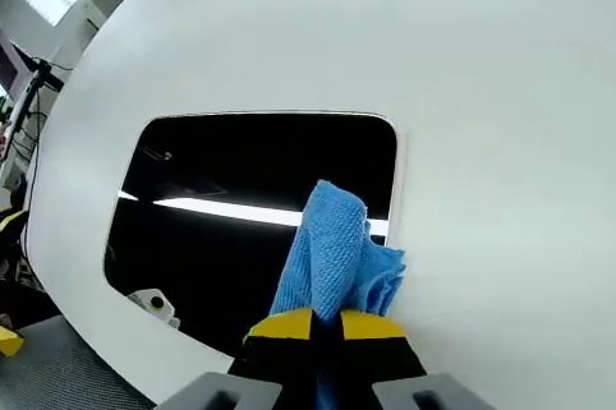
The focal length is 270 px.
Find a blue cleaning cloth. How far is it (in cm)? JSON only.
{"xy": [335, 271], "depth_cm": 9.7}
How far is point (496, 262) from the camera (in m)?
0.114
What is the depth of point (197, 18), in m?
0.284
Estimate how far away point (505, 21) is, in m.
0.161
